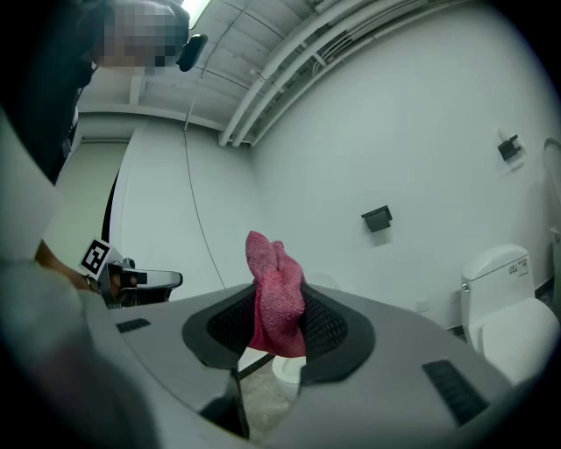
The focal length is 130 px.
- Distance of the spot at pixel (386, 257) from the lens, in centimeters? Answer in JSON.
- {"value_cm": 75.6}
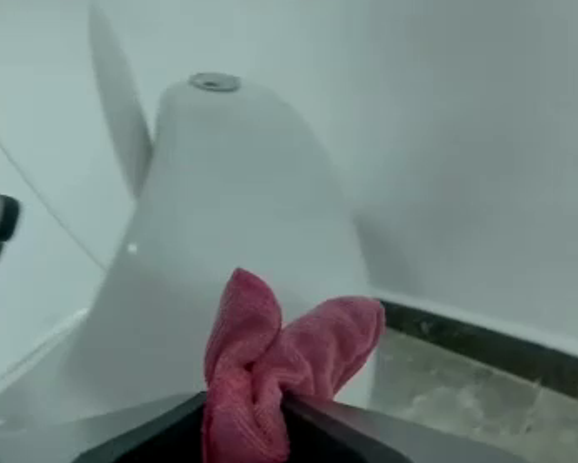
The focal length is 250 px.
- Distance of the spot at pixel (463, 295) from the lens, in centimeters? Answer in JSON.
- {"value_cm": 40.6}
